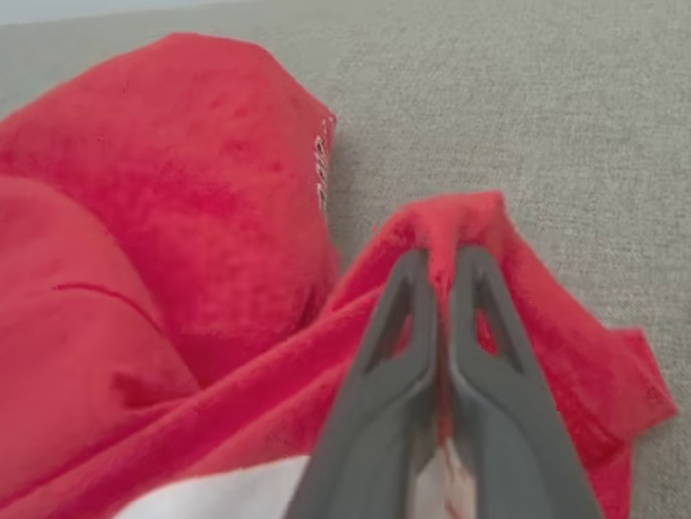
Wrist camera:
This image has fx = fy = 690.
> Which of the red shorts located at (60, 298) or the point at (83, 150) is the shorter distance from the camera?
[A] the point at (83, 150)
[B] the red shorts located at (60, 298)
[B] the red shorts located at (60, 298)
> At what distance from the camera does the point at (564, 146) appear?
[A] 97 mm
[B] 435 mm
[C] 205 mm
[C] 205 mm
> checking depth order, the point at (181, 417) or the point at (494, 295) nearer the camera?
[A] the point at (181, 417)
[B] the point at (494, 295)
[B] the point at (494, 295)
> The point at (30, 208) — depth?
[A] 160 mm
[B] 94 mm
[A] 160 mm
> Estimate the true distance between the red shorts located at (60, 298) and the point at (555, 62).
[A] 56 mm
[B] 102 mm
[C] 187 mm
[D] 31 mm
[C] 187 mm
